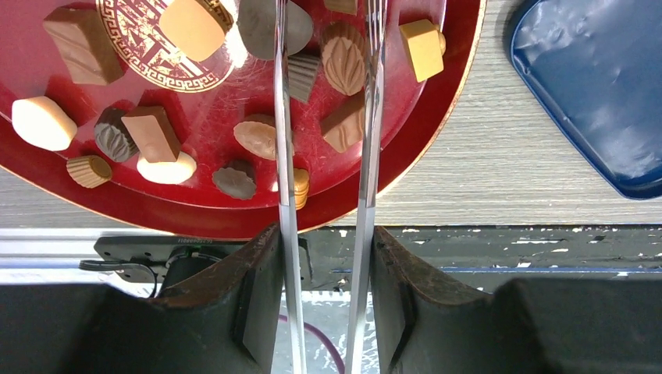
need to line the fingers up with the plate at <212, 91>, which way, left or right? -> Easy: left.
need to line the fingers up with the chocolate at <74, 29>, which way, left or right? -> Easy: left.
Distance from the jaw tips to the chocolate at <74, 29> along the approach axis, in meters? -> 0.080 m along the approach axis.
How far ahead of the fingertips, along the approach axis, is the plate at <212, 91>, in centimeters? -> 9.0 cm or so.
